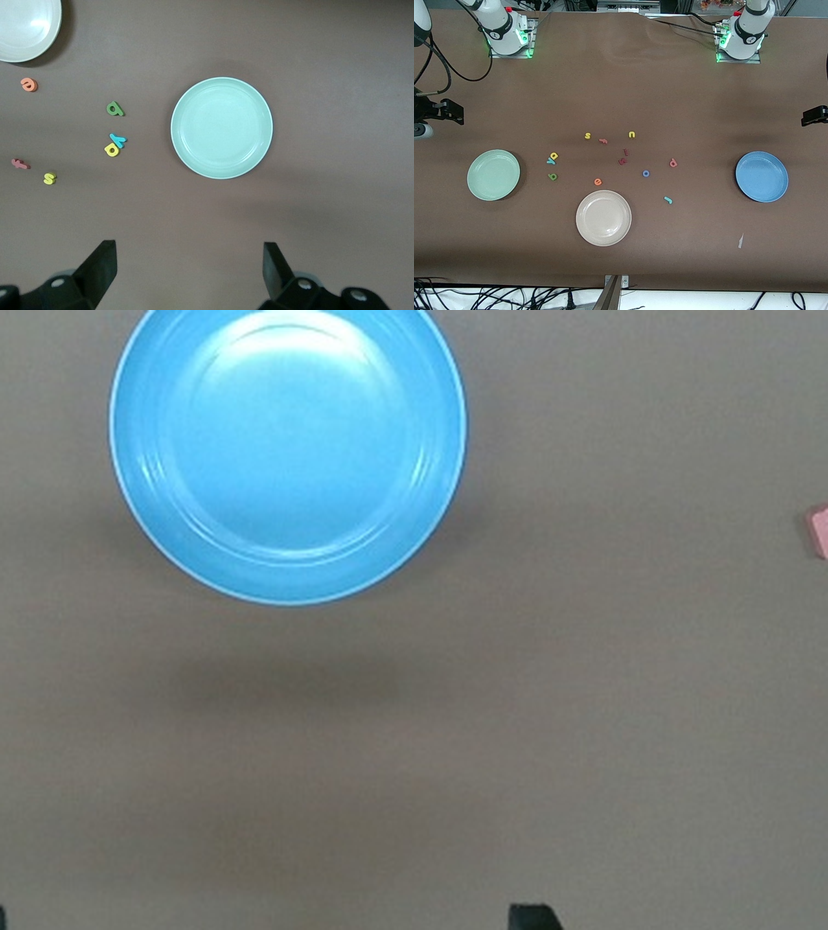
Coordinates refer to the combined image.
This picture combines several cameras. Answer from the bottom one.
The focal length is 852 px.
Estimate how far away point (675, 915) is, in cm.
58.8
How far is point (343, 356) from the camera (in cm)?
47.9
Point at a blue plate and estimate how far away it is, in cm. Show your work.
Pixel: (288, 426)
Opposite edges: (110, 425), (468, 425)
Apparent span = 468 − 110 = 358 px
Physical span ≈ 19.8 cm
Depth = focal length × physical span ÷ apparent span = 852 × 19.8 ÷ 358 = 47.1 cm
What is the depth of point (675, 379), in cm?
48.9
